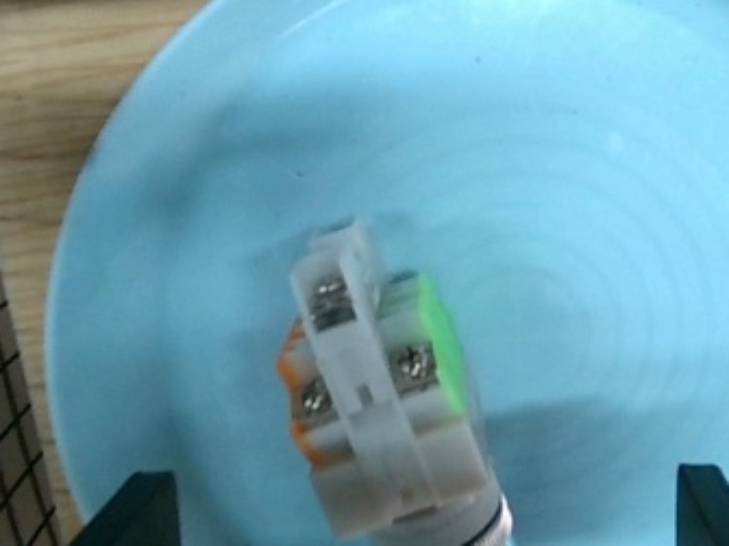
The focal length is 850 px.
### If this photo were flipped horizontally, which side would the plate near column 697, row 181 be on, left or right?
left

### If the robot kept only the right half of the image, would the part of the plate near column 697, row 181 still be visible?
yes

